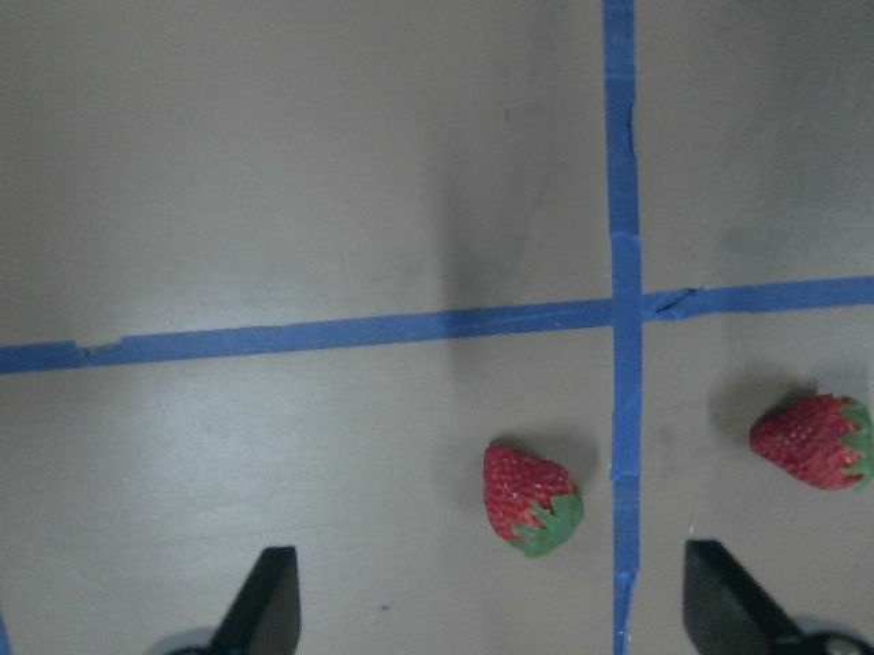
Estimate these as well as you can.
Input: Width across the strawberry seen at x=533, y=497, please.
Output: 32 mm
